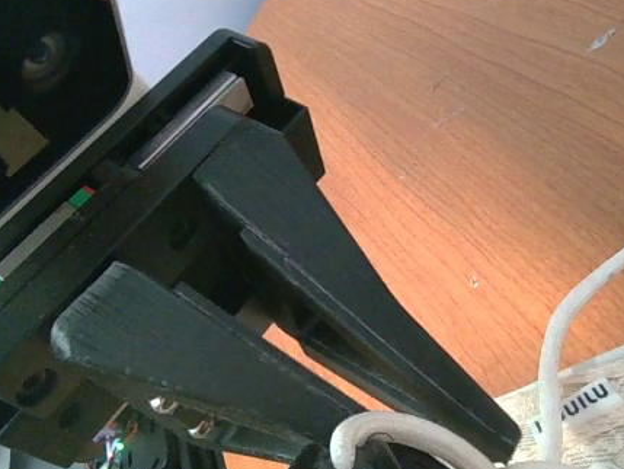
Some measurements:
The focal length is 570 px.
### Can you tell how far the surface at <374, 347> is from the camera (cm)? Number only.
10.5

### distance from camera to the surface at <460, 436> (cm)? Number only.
10.5

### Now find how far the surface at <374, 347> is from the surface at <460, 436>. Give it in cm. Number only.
2.4

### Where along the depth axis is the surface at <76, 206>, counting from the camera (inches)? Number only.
4.7

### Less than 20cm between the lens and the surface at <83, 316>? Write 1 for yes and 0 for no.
1

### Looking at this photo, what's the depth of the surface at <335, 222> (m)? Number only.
0.113

